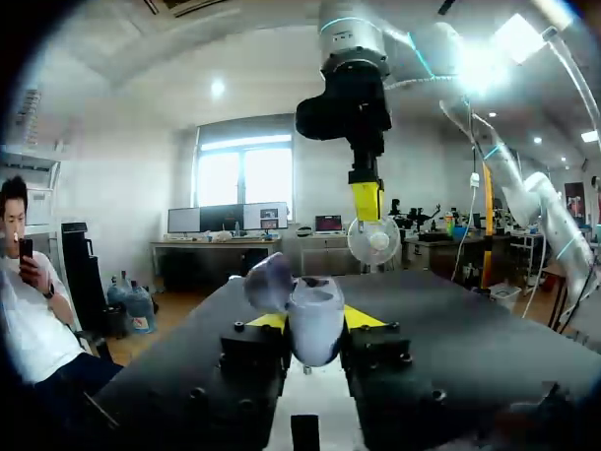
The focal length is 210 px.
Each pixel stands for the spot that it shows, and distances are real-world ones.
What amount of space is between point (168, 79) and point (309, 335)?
109.13 inches

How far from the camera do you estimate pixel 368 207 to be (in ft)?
0.635

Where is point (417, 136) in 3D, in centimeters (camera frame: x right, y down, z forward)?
(178.7, -140.3, 263.8)

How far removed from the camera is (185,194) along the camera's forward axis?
2975mm

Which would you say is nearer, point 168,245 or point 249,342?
point 249,342

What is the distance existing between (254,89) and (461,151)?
130.33 inches

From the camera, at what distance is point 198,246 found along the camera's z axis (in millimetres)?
2155

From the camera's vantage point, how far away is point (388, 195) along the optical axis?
275.2 cm

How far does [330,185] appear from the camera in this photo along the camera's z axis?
288.1 cm

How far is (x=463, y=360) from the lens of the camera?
16.3 cm

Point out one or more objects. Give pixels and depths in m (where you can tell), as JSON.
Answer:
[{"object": "case", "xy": [317, 328], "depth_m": 0.086}, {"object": "lid", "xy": [269, 282]}]

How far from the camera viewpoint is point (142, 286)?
2.034 meters

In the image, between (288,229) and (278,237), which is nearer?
(278,237)

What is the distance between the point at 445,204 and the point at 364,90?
128.64 inches

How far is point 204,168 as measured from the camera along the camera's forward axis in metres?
3.080

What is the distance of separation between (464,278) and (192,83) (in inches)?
135.97

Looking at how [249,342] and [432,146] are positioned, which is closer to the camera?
[249,342]

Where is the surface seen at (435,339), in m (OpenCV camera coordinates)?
(0.207, 0.178, 0.235)
